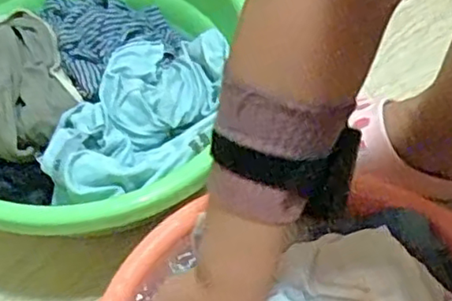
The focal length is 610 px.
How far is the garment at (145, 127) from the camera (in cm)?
58.6
